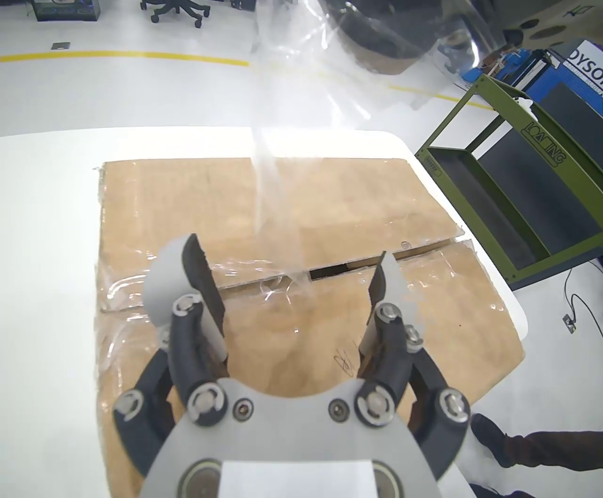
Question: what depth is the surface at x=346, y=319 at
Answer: 0.157 meters.

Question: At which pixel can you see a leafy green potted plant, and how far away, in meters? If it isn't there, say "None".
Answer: None

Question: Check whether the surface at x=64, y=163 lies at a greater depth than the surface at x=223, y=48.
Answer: No.

